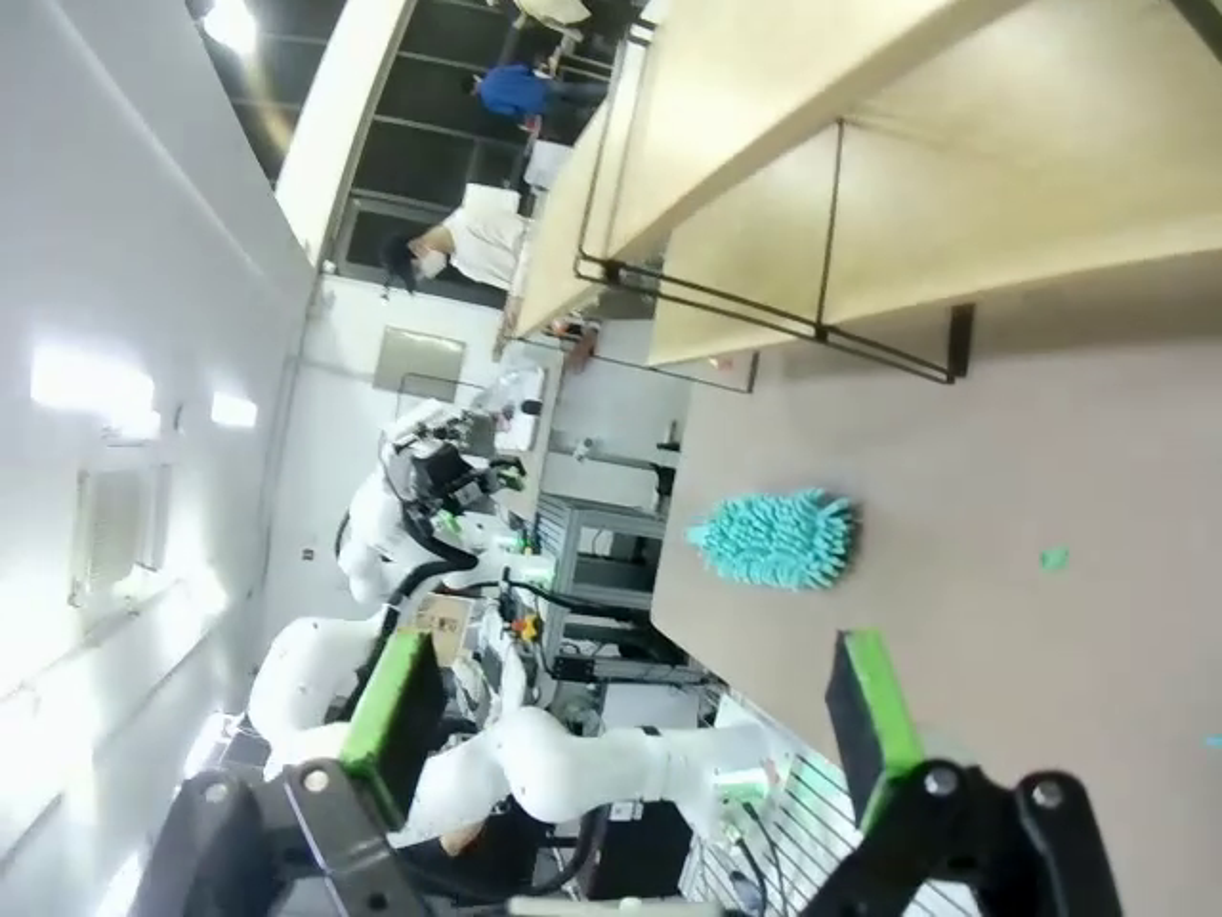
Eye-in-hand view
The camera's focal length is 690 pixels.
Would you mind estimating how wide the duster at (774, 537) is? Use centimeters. Roughly 10.6 cm.
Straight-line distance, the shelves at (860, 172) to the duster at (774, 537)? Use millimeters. I get 402 mm.
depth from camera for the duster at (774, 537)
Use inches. 29.2 in.
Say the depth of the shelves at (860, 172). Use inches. About 19.1 in from the camera.
